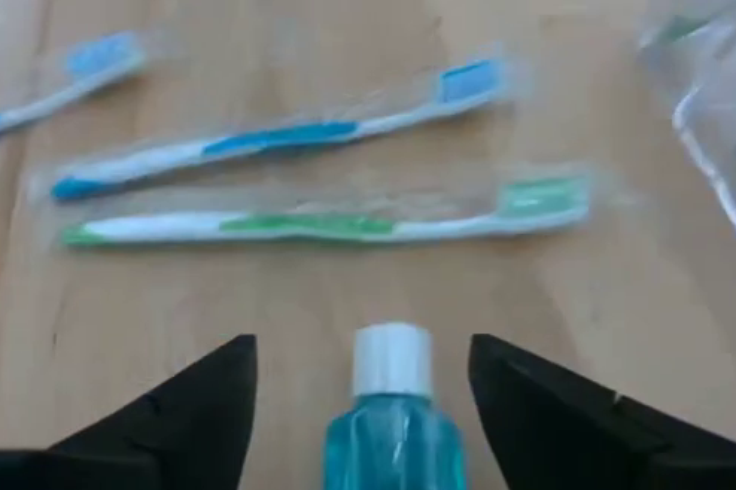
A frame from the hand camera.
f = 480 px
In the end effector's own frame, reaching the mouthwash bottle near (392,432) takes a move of 0.6 cm to the right, 1.6 cm down and 0.8 cm back.
